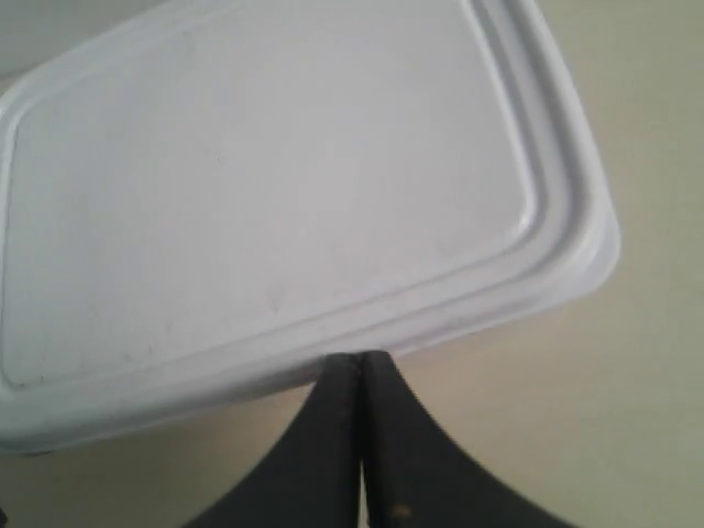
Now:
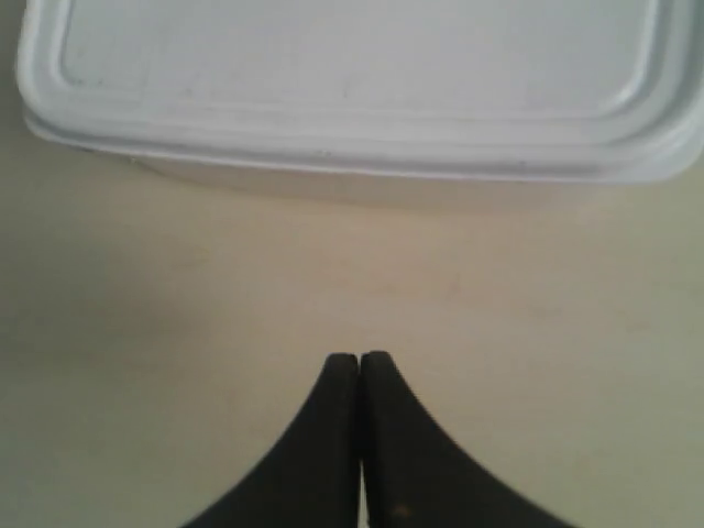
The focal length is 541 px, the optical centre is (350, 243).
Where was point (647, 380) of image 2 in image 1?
[520, 348]
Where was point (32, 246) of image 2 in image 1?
out of view
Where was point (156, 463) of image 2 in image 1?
out of view
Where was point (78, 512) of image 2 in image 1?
out of view
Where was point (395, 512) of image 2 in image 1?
on the gripper
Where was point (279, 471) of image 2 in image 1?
on the gripper
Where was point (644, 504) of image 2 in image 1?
[542, 469]
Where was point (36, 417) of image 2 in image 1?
out of view
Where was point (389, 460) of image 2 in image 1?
on the gripper
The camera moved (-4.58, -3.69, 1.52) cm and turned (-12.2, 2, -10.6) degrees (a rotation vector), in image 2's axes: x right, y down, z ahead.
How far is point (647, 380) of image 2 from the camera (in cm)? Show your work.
In image 1: (520, 348)
Lens distortion: small
Without the rotation = (520, 348) rotated by (12.2, -2, 10.6) degrees = (485, 258)
Disparity in x = 485 - 647 = -162 px
Pixels from centre = 485 - 350 = 135 px
Depth = (focal length * move right - pixels from centre * move ahead) / disparity = (541 * (-4.58) - 135 * 1.52) / (-162) = (-2477.78 - 205.2) / (-162) = -2682.98 / (-162) = 16.6 cm
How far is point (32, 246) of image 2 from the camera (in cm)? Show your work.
In image 1: out of view, so can't triangulate
Estimated depth ≈ 23.6 cm
